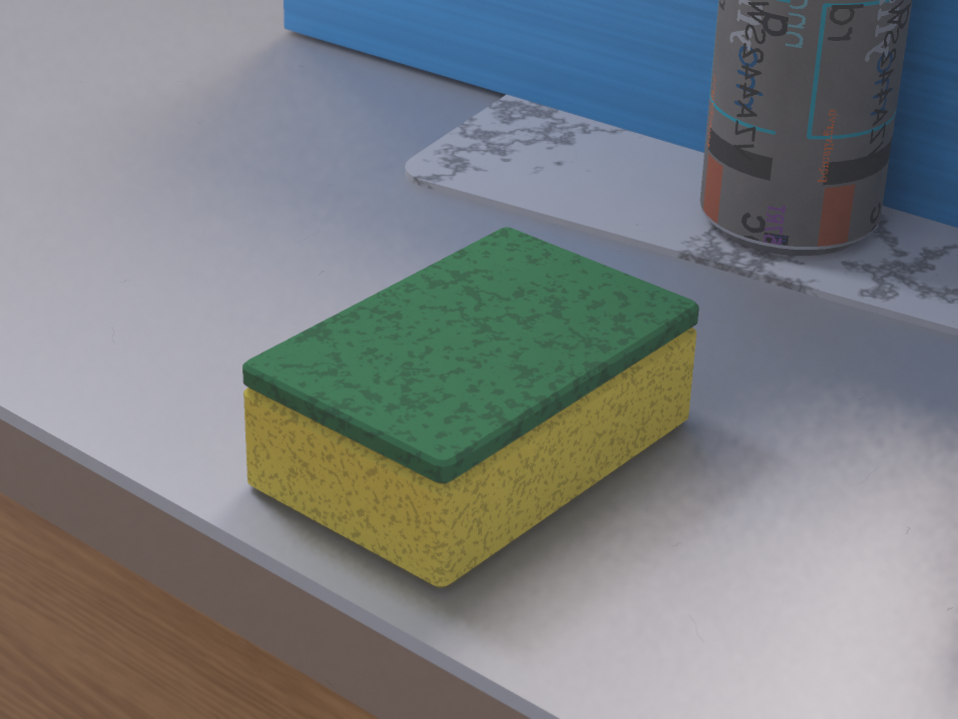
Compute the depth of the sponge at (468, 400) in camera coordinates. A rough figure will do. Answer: roughly 42 cm
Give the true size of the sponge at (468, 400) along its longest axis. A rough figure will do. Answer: roughly 11 cm
